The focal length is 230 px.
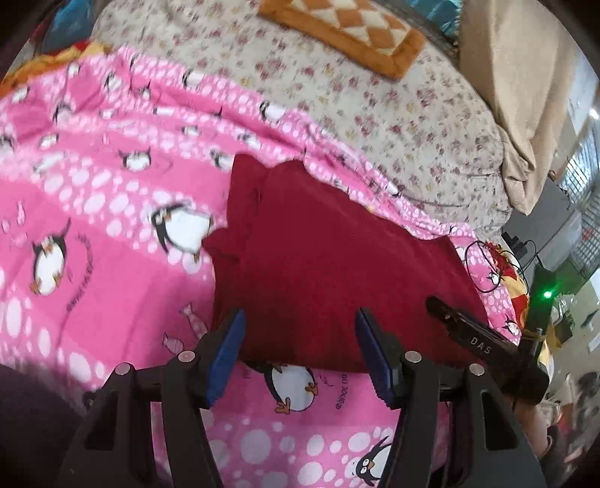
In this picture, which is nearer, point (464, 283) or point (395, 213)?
point (464, 283)

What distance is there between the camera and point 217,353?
7.5 centimetres

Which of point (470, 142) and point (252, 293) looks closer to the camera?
point (252, 293)

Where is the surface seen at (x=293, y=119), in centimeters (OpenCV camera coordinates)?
(-1.3, -25.3, 38.8)

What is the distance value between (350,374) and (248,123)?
0.43 metres

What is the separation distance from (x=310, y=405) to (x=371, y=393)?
5.1cm

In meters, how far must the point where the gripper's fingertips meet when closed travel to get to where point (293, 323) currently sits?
0.02

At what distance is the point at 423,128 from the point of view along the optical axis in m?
0.48

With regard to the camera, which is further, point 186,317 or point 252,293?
point 252,293

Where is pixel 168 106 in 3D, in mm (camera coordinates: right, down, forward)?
(-260, -286, 333)

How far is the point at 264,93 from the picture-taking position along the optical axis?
39.2 cm

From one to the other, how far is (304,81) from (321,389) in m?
0.55

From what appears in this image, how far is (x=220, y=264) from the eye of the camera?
5.95 inches

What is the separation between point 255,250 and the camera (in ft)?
0.54

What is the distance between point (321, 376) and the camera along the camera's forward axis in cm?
14.0

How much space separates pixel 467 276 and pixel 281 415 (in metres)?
0.36

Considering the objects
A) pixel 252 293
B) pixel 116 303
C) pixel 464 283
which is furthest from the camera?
pixel 464 283

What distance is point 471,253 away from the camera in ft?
1.56

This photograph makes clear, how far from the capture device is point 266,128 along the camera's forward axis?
38.5 cm

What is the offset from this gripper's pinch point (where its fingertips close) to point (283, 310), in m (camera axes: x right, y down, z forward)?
(-0.011, 0.004, 0.019)

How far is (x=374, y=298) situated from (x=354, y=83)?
50.7 cm

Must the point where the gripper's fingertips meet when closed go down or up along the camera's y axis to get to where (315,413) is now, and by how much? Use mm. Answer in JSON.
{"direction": "down", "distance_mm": 69}

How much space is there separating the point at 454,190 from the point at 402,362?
0.67 m

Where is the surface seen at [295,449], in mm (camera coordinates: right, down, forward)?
(-3, 122, 104)

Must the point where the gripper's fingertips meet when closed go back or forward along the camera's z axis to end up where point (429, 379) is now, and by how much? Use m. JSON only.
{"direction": "back", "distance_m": 0.072}

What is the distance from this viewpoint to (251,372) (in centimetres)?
12.2

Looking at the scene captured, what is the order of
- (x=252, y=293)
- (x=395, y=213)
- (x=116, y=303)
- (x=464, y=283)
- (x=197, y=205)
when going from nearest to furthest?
(x=116, y=303), (x=252, y=293), (x=197, y=205), (x=464, y=283), (x=395, y=213)
